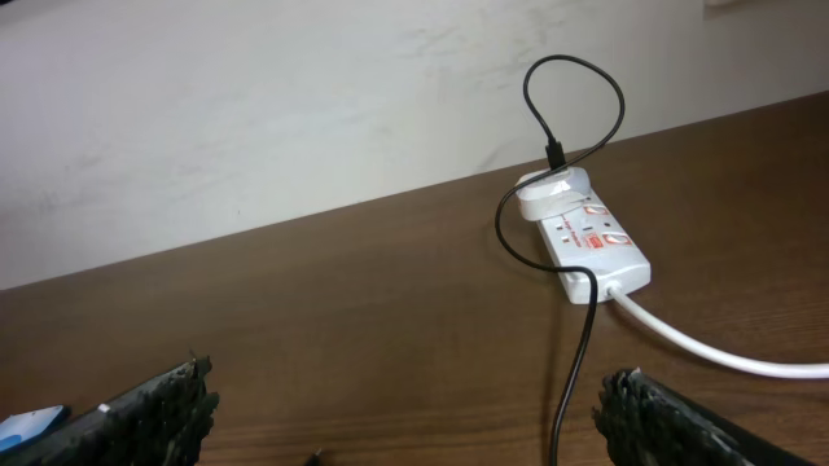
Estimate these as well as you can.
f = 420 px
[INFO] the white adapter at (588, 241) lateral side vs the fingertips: Right.
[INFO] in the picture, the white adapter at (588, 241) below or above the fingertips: Above.
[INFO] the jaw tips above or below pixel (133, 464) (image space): Above.
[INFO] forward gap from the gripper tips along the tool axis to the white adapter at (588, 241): 26 cm.
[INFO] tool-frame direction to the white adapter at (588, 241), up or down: Down.
